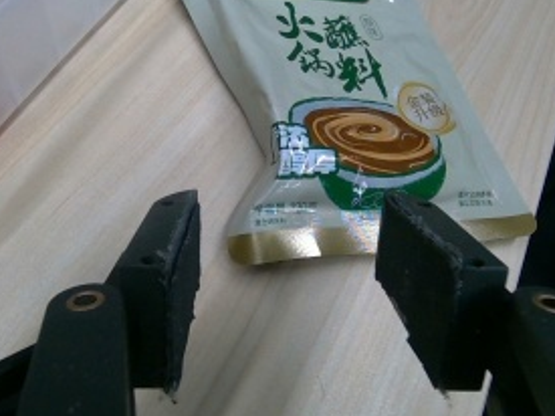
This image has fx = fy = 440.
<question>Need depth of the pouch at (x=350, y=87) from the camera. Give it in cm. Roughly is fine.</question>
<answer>19 centimetres</answer>
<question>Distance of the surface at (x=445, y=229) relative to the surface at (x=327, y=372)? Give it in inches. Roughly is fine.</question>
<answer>3 inches</answer>
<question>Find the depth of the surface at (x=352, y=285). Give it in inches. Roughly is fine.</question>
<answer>6 inches</answer>
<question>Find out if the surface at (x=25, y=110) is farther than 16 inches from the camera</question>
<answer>no</answer>
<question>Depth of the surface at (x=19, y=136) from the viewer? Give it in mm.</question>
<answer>164 millimetres</answer>
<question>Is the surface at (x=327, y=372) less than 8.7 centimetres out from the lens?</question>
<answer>no</answer>
